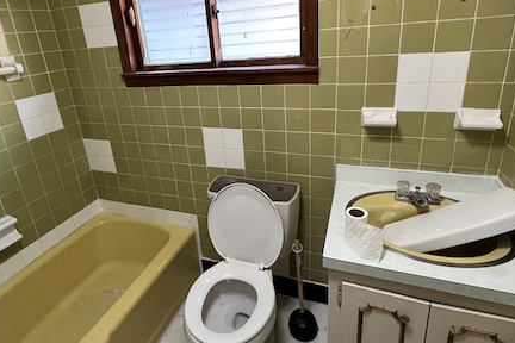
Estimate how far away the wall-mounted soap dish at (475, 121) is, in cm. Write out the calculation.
Endpoints: (453, 121), (502, 122)
Physical span ~ 18.7 cm
Apparent span = sqrt((502 - 453)**2 + (122 - 121)**2) = 49 px
Focal length ~ 300 px
Distance = focal length * physical span / apparent span = 300 * 18.7 / 49 = 114.5 cm
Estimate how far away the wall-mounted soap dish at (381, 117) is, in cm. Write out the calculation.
Endpoints: (361, 117), (397, 117)
Physical span ~ 15.2 cm
Apparent span = 397 - 361 = 36 px
Distance = focal length * physical span / apparent span = 300 * 15.2 / 36 = 126.7 cm
